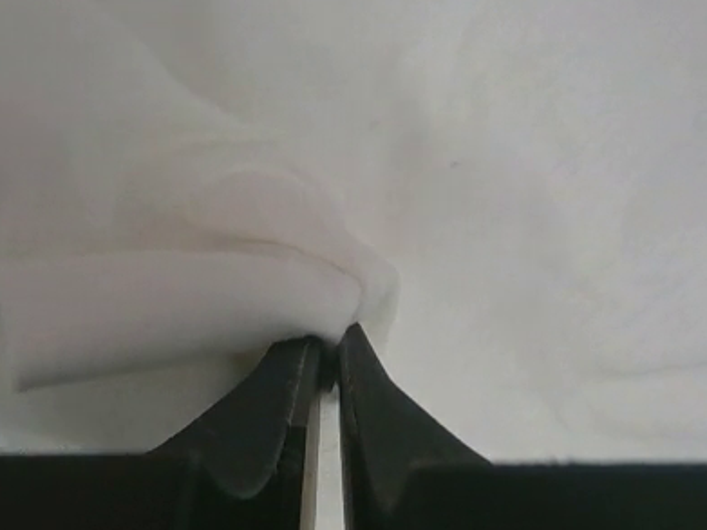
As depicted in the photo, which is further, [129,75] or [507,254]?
[507,254]

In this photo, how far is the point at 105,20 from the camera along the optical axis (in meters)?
0.144

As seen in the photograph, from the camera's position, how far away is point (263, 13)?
14.6 centimetres

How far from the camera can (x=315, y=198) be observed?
16.8cm

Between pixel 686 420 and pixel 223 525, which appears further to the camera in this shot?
pixel 686 420

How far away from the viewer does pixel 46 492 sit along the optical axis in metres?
0.033

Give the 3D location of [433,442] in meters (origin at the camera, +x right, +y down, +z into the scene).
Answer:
(0.009, 0.021, 0.085)

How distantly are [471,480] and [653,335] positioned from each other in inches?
7.29

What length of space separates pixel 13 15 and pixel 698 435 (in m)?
0.222

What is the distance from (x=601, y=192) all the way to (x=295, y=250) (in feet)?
0.250

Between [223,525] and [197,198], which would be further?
[197,198]

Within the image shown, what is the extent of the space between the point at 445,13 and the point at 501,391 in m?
0.110

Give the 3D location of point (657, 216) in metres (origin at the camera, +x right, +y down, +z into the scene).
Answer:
(0.076, -0.012, 0.180)

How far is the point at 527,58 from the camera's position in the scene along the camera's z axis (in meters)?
0.156

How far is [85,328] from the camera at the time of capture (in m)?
0.159

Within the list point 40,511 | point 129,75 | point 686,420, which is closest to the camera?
point 40,511

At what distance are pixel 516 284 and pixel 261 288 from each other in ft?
0.234

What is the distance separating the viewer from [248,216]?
166mm

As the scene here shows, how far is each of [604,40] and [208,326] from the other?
0.349ft

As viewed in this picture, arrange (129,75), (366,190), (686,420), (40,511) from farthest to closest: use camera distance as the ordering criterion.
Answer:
(686,420)
(366,190)
(129,75)
(40,511)

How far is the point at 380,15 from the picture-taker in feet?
0.485

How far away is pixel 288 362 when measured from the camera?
11.6 cm

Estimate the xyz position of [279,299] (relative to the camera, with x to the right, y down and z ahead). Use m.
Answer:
(-0.016, 0.007, 0.153)
